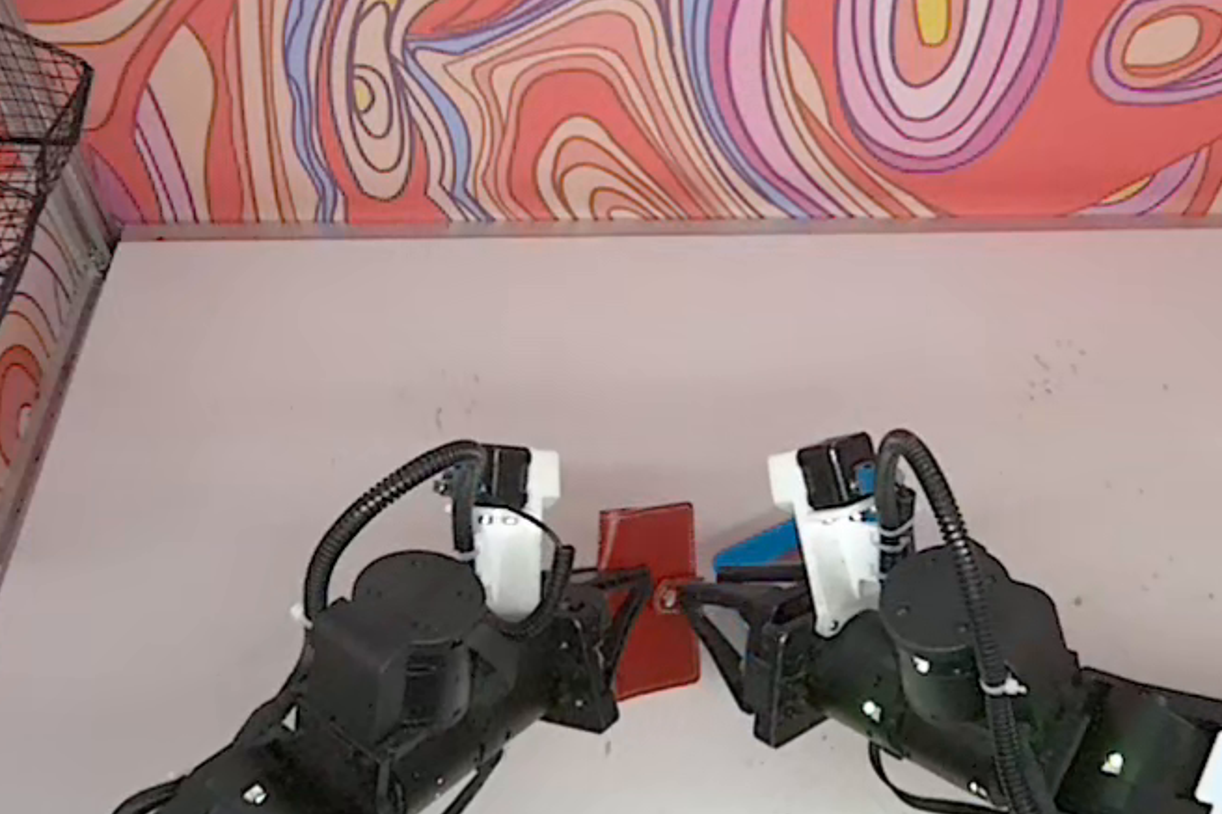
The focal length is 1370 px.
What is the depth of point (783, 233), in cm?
128.1
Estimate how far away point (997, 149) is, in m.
1.232
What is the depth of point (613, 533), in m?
0.746
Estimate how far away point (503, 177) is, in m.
1.238
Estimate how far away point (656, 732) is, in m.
0.679
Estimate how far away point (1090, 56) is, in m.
1.166
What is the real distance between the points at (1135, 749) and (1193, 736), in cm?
2.4
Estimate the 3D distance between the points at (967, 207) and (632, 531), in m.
0.641
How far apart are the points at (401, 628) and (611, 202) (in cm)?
75.0
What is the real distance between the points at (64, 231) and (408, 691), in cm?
84.1
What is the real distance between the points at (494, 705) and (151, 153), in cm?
77.7
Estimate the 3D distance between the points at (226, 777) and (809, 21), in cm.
78.0
